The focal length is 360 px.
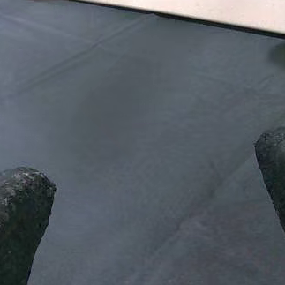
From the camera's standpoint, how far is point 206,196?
0.185 metres

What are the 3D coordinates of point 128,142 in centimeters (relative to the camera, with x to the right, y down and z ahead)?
(-0.9, 0.0, 22.5)

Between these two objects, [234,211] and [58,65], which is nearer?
[234,211]

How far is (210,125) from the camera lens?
0.744 ft

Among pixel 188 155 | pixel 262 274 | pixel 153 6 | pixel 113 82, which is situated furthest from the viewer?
pixel 153 6

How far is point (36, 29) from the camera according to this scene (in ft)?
1.297

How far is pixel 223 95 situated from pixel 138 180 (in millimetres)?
93

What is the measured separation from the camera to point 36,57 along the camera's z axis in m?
0.340

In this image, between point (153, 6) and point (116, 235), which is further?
point (153, 6)

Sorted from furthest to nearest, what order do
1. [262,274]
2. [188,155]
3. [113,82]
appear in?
[113,82], [188,155], [262,274]

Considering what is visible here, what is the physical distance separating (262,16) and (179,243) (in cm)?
23.6

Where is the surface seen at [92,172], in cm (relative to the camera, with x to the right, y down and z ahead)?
(-2.9, 1.8, 21.0)

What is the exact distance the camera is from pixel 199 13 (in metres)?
0.356

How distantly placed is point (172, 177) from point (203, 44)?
0.155 m

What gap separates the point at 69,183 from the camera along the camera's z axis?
206 millimetres

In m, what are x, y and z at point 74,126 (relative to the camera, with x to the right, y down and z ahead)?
(-0.047, -0.011, 0.246)

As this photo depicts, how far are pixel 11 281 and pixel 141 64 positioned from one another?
0.245 m

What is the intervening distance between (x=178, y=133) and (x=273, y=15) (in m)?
0.163

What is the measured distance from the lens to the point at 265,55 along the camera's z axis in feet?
0.913

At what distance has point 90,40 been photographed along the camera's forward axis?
350 millimetres

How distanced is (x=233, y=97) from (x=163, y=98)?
48mm

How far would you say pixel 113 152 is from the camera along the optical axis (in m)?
0.220

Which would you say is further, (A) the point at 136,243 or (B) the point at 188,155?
(B) the point at 188,155
